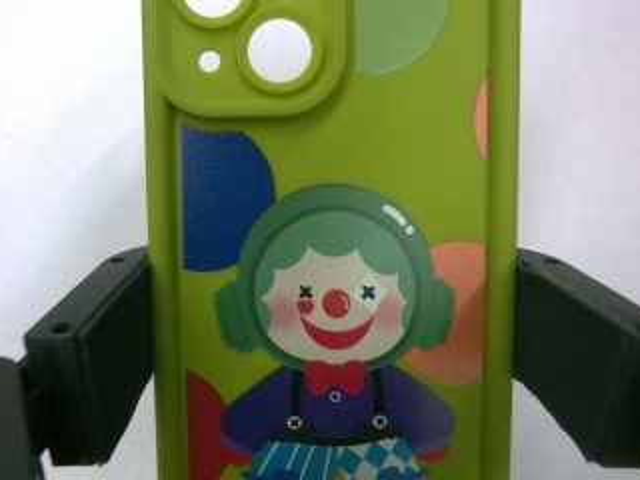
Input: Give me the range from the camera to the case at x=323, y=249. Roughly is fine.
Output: About 80 millimeters.
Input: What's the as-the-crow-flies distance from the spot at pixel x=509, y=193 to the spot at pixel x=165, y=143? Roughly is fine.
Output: About 64 millimeters.
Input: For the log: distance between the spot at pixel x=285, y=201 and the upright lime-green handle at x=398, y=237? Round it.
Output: This image doesn't seem to have an upright lime-green handle in it.
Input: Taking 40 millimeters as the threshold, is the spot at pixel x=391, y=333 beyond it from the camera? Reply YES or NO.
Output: YES.
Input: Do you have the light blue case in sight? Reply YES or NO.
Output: NO.
